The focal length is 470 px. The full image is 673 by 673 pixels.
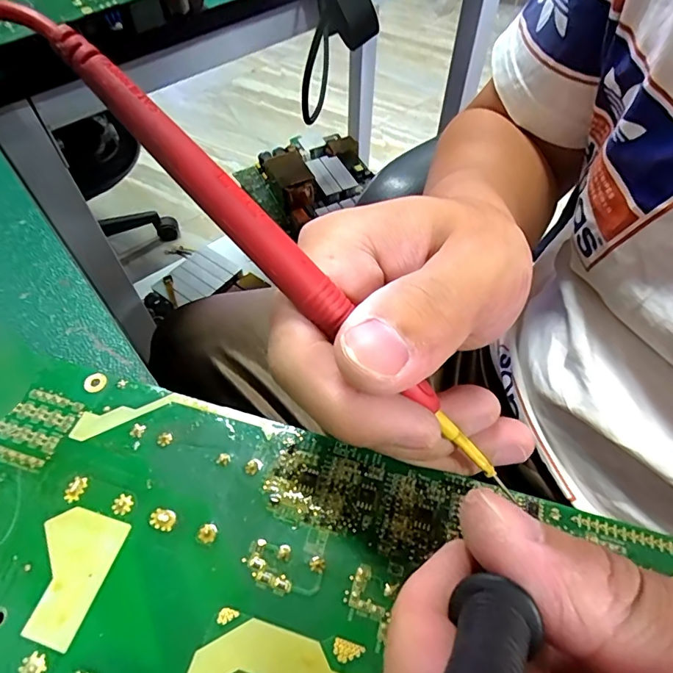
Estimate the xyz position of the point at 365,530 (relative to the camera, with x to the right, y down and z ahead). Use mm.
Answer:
(8, 57, 136)

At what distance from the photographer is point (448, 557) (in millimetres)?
94

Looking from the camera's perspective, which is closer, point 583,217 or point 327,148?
point 583,217

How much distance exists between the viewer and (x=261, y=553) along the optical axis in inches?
5.22

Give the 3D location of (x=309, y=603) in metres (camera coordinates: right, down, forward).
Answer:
(-0.007, 0.072, 0.126)

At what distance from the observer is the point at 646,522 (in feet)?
0.937

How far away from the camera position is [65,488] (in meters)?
0.143

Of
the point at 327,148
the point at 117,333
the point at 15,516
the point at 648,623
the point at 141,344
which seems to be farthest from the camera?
the point at 327,148

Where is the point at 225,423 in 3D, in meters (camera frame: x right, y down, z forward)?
(-0.037, 0.029, 0.155)

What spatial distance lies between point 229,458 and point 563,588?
0.330 ft

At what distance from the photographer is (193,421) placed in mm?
156

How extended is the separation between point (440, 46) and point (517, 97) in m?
2.052

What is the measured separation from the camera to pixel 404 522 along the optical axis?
13.7cm

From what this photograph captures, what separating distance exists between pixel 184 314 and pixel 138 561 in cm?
38.7

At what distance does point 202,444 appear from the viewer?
0.498ft

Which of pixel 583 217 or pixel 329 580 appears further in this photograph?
pixel 583 217

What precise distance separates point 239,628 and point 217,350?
0.358 meters

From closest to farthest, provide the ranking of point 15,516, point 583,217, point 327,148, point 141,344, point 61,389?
point 15,516 → point 61,389 → point 583,217 → point 141,344 → point 327,148

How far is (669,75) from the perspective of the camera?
0.208 m

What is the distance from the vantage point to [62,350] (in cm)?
21.4
